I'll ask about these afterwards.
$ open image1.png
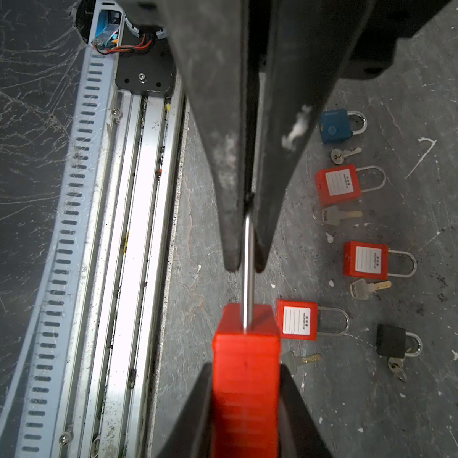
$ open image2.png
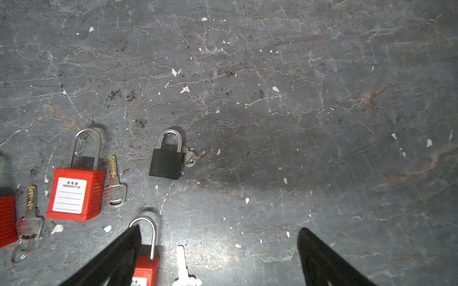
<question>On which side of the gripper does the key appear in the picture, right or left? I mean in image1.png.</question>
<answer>Right</answer>
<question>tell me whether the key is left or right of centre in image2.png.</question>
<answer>Left</answer>
